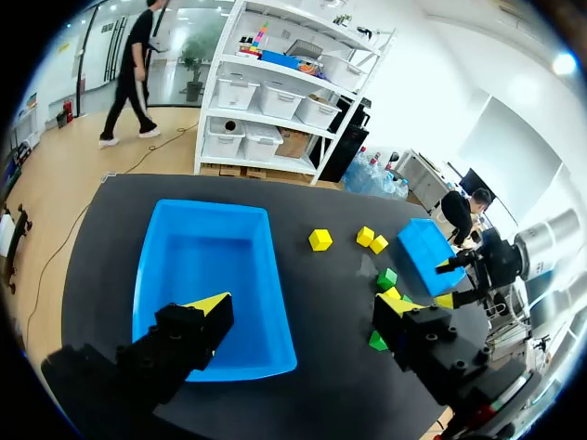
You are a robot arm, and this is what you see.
Query: Guess how far point <394, 105> is from the lens. (in centimeters)
Result: Roughly 187cm.
Query: the depth at point <198, 250> in centimeters?
Result: Point <198, 250> sits about 28cm away.
Query: Which has more distance from the camera: point <142, 274> or point <350, 200>?
Result: Point <350, 200> is more distant.
Query: how far away is point <262, 79> from the camera in this shot
(in centimeters)
Result: The depth is 137cm.
Query: Estimate how far point <455, 208> lies from point <142, 274> in the physical scene. (in centimeters)
Result: Just about 163cm.
